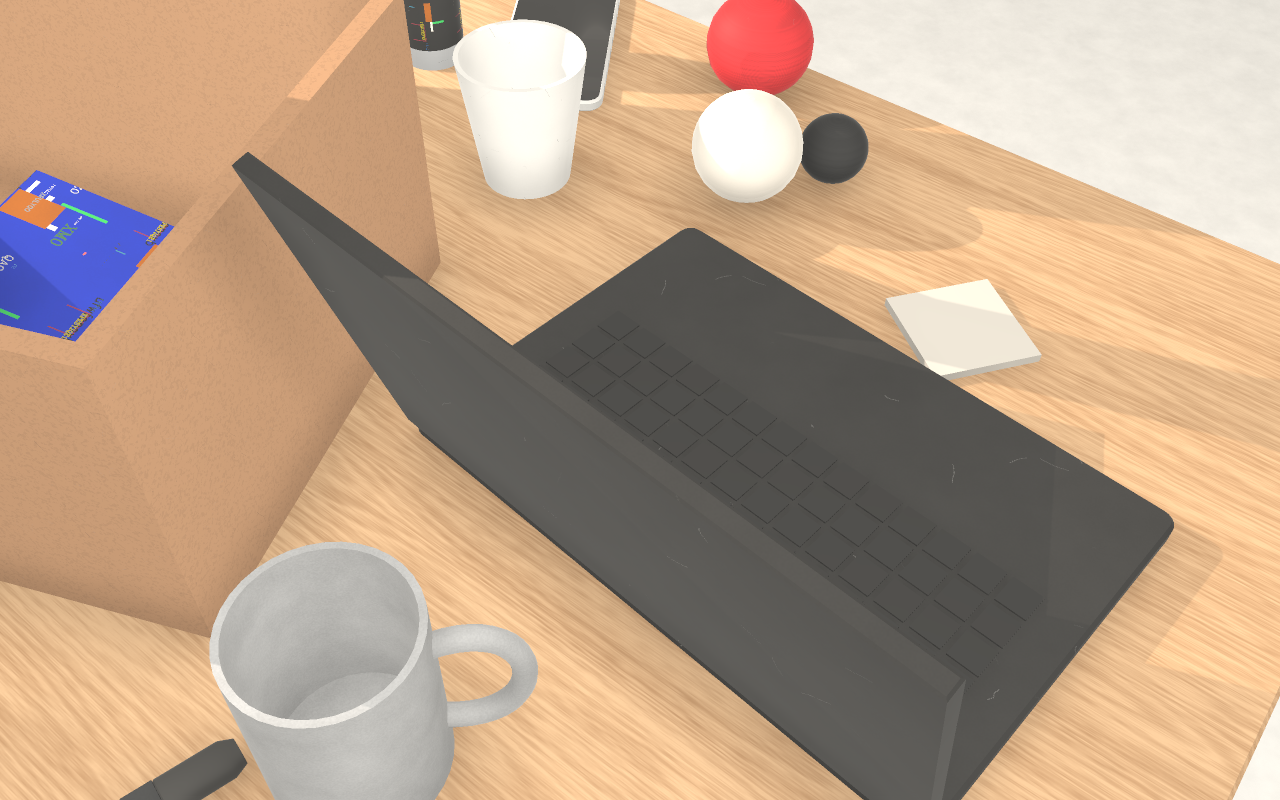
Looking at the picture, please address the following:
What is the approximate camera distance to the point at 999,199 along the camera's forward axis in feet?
2.407

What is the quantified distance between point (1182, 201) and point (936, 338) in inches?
69.81

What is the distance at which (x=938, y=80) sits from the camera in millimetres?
2428

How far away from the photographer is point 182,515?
1.538ft

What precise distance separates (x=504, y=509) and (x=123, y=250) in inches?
9.81

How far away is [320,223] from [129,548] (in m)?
0.168

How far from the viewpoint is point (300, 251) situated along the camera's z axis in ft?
1.512

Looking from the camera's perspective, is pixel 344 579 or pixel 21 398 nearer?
pixel 21 398

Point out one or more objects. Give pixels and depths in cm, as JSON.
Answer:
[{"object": "mug", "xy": [338, 658], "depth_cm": 48.9}]

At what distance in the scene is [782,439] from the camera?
0.581 metres

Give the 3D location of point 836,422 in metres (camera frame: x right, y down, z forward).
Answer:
(0.098, 0.011, 0.591)

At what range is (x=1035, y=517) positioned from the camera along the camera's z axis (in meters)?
0.553

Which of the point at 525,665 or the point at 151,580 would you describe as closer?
the point at 525,665

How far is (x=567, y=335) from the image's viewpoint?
629 millimetres

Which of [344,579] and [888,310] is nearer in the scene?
[344,579]

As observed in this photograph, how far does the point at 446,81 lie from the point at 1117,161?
1792 mm

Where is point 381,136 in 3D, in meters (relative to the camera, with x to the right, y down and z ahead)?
(-0.125, -0.128, 0.572)

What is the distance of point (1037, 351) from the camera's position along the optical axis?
637 millimetres
